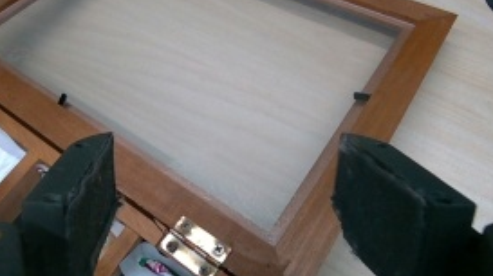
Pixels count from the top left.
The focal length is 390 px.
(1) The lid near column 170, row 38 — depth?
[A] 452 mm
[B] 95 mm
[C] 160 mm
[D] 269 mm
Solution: D
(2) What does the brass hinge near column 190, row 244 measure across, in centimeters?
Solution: 1.5 cm
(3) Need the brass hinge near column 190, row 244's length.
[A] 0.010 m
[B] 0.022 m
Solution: B
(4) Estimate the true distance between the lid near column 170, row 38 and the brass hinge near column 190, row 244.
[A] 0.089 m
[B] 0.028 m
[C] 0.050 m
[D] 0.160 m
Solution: D
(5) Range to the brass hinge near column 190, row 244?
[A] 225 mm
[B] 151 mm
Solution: B
